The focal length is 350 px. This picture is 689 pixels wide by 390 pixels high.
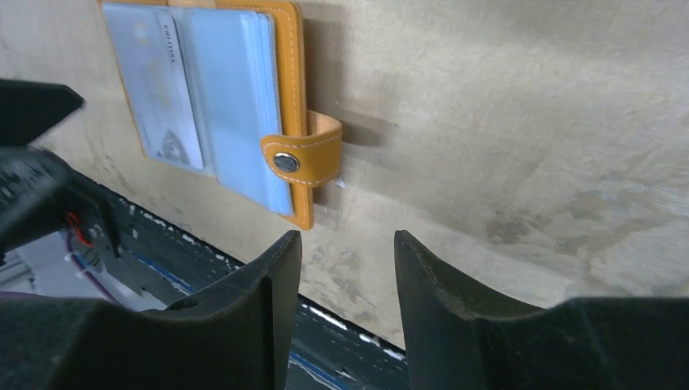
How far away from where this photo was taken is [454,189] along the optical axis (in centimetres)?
14.9

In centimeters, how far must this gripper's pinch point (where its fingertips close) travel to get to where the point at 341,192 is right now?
3.8

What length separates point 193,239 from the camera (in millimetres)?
283

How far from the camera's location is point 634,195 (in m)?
0.116

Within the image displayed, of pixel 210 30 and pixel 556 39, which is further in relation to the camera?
pixel 210 30

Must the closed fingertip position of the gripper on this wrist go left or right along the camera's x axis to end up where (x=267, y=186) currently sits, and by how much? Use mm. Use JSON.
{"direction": "left", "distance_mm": 41}

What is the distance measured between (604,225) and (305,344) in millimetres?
206

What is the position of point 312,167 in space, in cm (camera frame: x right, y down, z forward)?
(-1.5, -1.3, 13.9)

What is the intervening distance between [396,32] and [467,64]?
3.0cm

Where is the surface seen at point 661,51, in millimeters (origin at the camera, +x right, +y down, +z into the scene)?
(87, -42, 98)

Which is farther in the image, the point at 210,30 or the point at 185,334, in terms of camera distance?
the point at 210,30

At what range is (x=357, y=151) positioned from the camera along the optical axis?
16.6 cm

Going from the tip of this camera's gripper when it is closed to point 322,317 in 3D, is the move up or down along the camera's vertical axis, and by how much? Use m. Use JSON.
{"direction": "down", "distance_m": 0.062}

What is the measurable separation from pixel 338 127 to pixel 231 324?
99mm

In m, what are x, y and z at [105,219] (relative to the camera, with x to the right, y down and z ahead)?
(-0.237, 0.018, 0.336)

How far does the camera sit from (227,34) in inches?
5.99

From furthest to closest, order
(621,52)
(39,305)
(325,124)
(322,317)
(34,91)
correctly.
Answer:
(322,317) → (34,91) → (325,124) → (621,52) → (39,305)

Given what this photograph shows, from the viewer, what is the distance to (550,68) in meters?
0.113

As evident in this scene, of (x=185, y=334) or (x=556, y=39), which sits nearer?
(x=185, y=334)

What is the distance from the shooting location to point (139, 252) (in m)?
0.342

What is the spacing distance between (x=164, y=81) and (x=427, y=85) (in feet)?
0.490

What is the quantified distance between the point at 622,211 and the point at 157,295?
1.281 ft

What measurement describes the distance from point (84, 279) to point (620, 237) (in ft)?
1.819

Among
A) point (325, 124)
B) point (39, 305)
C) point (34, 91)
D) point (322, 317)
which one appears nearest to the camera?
point (39, 305)

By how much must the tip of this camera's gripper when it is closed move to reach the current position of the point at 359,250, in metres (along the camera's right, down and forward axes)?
(0.006, 0.012, 0.044)

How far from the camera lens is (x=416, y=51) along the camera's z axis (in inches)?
5.20

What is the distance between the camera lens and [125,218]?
1.080ft
